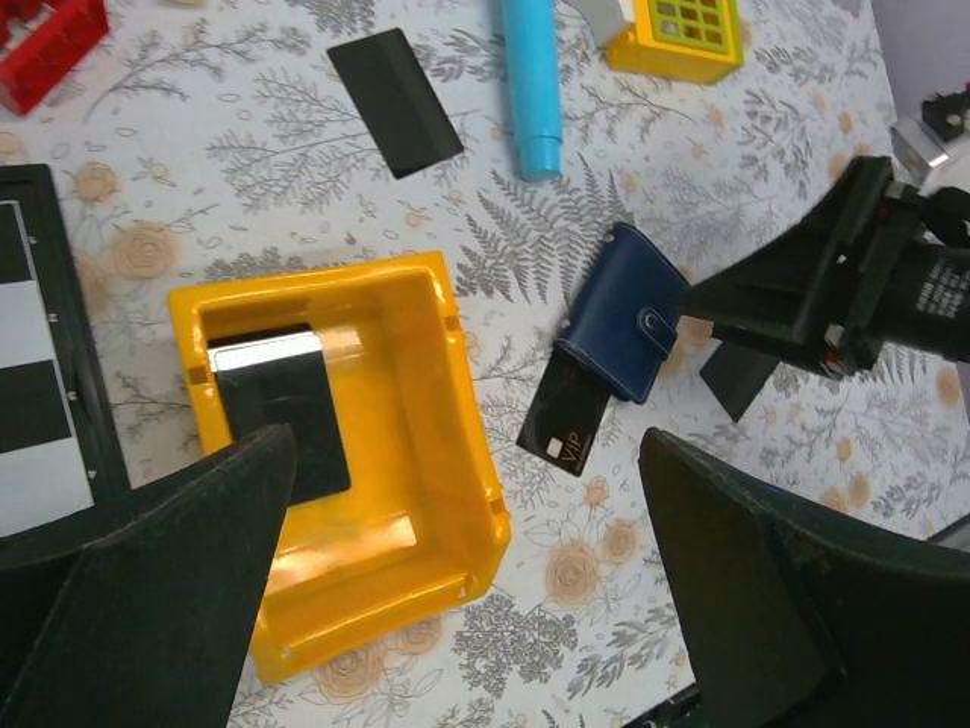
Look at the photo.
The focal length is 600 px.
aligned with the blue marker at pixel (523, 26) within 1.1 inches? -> no
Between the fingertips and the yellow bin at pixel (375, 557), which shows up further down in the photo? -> the yellow bin at pixel (375, 557)
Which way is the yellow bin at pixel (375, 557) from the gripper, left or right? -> left
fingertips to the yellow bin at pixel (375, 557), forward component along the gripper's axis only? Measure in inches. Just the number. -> 1.9
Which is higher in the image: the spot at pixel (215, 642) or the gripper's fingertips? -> the gripper's fingertips
